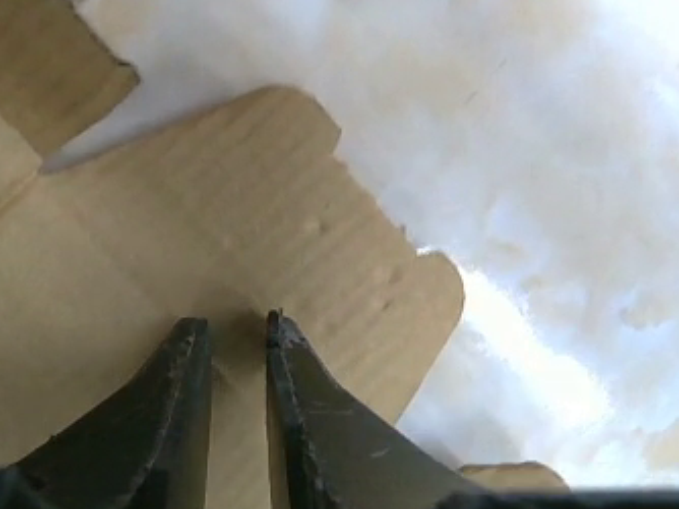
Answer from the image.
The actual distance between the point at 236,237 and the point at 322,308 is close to 2.2 cm.
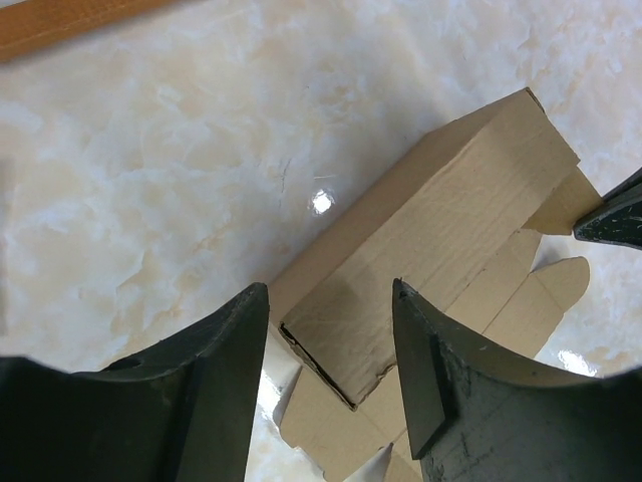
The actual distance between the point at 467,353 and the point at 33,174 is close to 24.0 cm.
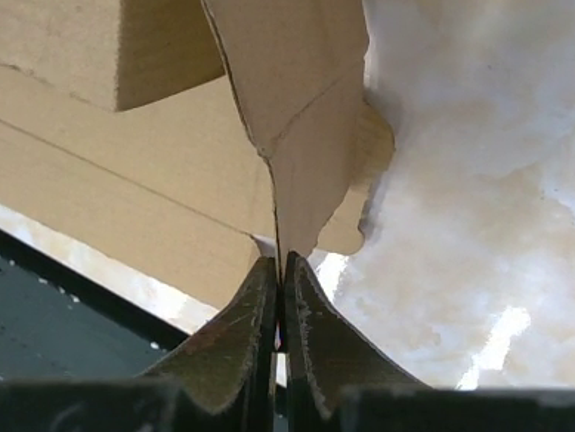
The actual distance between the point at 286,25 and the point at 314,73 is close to 1.7 cm.
